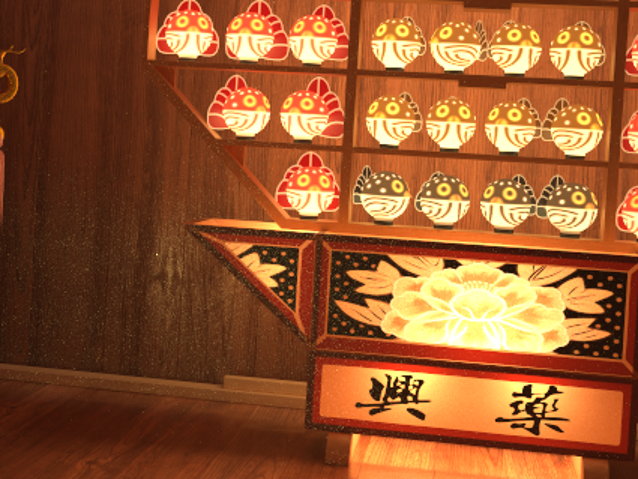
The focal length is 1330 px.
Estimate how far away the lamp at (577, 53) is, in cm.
370.0
